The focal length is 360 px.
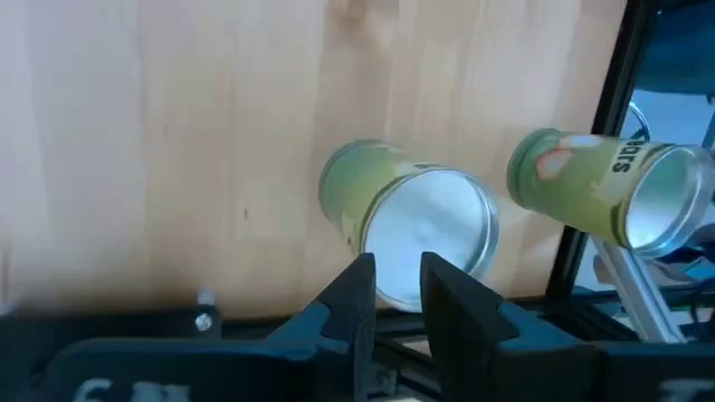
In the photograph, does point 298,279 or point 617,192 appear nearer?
point 617,192

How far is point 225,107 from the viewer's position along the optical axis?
208 mm

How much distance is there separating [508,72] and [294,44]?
0.507 feet

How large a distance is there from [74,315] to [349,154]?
0.617 feet

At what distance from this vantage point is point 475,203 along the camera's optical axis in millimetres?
170

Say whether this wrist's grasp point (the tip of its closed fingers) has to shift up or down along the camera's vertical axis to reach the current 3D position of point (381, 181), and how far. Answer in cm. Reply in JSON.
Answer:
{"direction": "up", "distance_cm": 3.0}

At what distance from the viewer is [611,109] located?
296 mm

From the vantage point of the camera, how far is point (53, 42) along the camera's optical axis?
0.574 ft

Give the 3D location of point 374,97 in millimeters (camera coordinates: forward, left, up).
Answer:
(234, -9, 69)

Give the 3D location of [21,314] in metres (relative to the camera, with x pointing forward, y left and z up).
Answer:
(0.205, 0.194, -0.063)

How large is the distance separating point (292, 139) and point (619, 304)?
0.33m

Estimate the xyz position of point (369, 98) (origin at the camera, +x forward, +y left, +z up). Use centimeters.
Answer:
(23.3, -0.6, 6.8)

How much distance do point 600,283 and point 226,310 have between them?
13.23 inches

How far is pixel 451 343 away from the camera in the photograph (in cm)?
7.6

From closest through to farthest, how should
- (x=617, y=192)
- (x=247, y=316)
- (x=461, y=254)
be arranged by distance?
(x=461, y=254), (x=617, y=192), (x=247, y=316)

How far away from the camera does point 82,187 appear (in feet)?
0.64

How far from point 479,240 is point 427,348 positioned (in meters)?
0.14

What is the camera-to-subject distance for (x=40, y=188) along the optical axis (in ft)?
0.62

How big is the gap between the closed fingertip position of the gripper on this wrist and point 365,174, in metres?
0.09

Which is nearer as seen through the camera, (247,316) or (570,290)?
(247,316)

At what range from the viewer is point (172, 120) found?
0.660 feet

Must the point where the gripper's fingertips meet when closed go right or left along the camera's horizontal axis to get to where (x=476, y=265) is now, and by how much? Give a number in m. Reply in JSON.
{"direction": "right", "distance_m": 0.047}

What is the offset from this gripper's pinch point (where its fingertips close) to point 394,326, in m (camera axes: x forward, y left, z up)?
(0.165, -0.016, -0.074)

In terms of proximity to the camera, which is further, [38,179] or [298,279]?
[298,279]

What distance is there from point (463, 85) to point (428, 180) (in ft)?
0.41

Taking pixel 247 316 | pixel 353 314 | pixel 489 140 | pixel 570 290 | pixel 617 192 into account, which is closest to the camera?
pixel 353 314

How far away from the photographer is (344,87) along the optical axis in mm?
226
